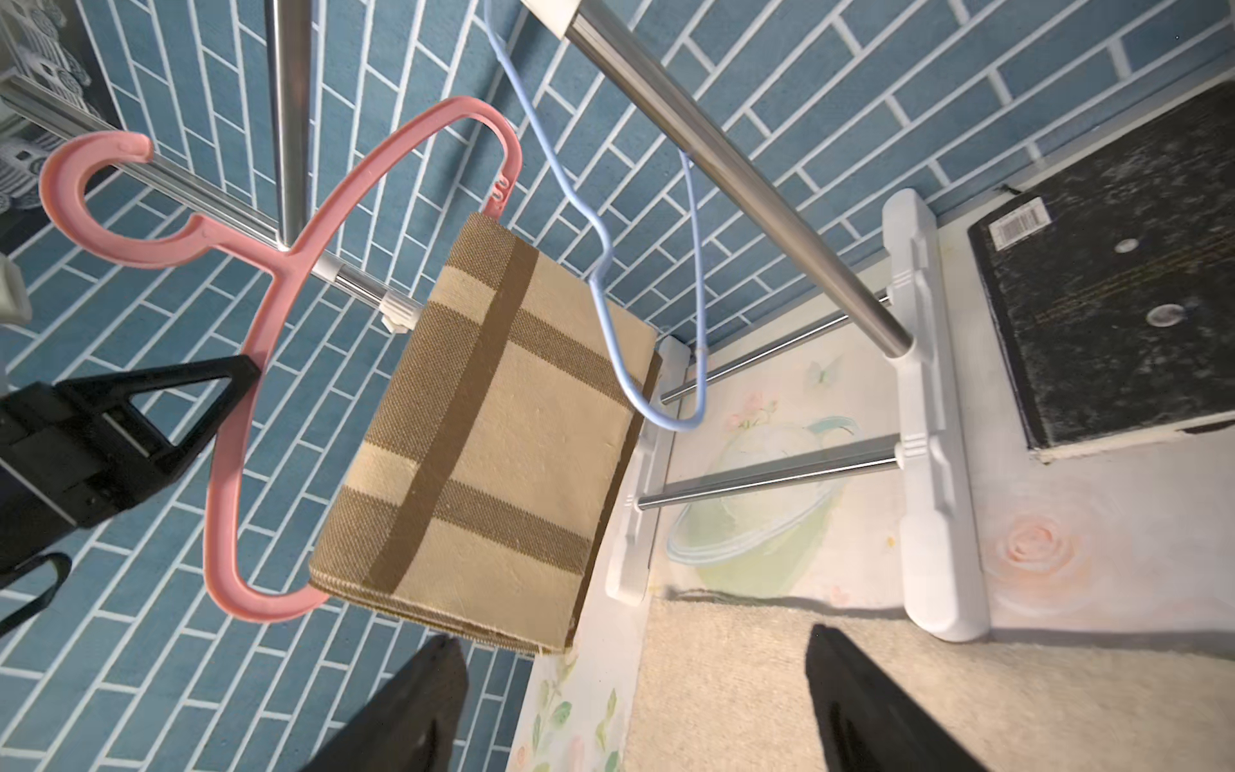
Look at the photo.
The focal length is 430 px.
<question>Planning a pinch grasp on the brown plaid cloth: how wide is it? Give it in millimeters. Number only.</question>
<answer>204</answer>
